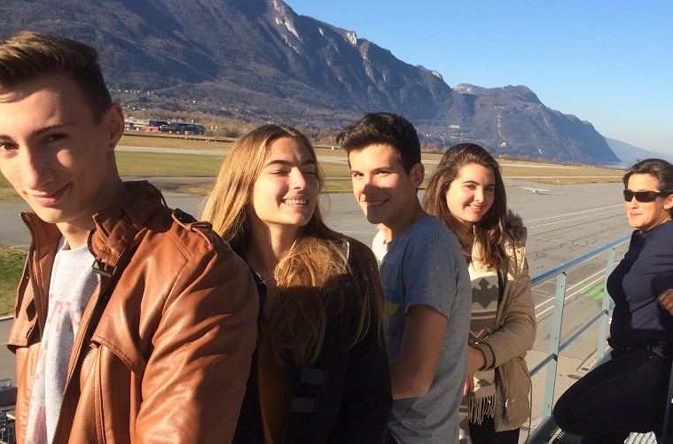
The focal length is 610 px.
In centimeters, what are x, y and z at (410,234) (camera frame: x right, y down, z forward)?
(25, 4, 204)

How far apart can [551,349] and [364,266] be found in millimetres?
2707

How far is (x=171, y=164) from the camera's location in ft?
189

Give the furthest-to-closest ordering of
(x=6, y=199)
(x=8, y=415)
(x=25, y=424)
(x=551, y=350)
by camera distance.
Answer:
(x=6, y=199)
(x=8, y=415)
(x=551, y=350)
(x=25, y=424)

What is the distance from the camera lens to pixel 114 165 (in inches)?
48.9

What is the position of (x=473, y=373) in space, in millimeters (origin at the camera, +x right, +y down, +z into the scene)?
(549, 608, 2419)

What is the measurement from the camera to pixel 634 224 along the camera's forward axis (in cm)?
326

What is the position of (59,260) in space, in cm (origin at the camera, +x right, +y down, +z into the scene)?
(-55, 8, 125)

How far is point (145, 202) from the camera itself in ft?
3.86

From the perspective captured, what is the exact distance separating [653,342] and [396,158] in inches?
68.8

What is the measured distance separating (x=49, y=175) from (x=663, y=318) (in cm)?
285

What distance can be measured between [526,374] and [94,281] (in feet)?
6.61

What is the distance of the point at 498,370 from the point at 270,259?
1283 mm

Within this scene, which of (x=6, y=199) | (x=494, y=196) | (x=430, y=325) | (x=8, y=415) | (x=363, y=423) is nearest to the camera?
(x=363, y=423)

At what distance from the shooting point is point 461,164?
2.70 metres

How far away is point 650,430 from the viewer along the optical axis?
285cm

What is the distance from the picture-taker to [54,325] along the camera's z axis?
118 cm

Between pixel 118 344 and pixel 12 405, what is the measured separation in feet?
47.2

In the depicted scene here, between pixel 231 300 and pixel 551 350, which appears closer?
pixel 231 300

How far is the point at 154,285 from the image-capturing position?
105cm

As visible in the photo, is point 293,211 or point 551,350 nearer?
point 293,211

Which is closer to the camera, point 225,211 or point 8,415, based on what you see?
point 225,211

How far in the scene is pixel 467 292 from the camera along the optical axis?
2046mm
